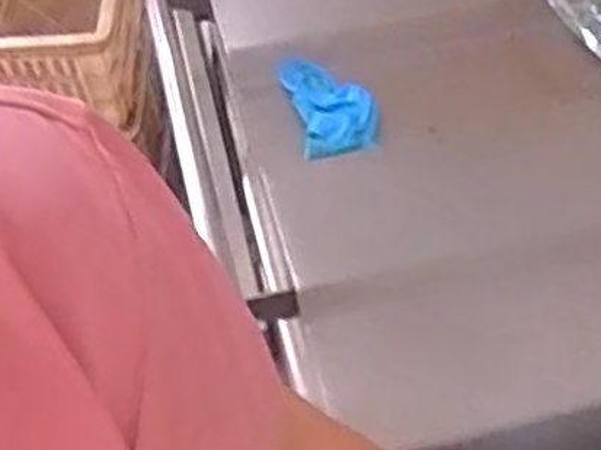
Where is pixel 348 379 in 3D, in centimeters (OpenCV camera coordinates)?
(3.7, 12.0, 70.2)

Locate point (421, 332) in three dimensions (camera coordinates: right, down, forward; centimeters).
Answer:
(9.4, 8.3, 69.9)

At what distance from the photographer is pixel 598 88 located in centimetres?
88.1

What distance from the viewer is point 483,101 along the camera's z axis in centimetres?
89.2

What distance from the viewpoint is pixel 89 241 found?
283mm

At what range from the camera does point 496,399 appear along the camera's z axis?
2.193 ft

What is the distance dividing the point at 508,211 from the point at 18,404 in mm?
595

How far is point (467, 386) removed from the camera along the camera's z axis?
2.224ft

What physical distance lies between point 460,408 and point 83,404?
1.452ft

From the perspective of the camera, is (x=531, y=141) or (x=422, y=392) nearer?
(x=422, y=392)

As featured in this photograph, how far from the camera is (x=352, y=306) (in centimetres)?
71.7

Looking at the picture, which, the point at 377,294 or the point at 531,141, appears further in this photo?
the point at 531,141

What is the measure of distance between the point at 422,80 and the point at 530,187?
0.17 m

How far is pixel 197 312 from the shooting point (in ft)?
1.16

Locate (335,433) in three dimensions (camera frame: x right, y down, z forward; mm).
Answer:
(21, 123, 533)

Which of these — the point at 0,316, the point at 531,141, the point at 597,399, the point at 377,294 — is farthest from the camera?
the point at 531,141

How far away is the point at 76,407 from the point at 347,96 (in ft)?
2.06

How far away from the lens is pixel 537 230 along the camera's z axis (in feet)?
2.53

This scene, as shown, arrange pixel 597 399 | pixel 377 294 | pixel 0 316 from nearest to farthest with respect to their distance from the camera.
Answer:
pixel 0 316 < pixel 597 399 < pixel 377 294

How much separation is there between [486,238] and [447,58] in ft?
0.75

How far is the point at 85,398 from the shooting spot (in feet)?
0.92

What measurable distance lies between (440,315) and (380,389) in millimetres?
74

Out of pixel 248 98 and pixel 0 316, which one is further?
pixel 248 98
